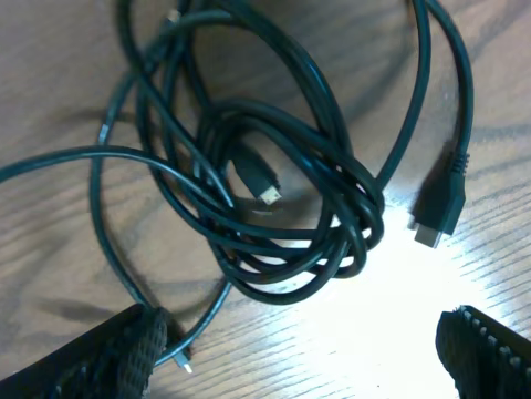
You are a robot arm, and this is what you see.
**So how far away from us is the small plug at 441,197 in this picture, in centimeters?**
18.8

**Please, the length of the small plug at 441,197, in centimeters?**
5.1

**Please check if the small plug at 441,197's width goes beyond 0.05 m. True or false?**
False

